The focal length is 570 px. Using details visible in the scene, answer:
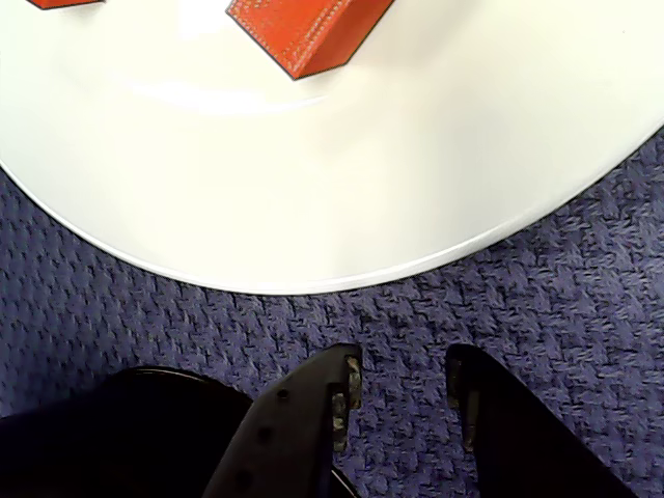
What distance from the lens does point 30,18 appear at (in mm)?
141
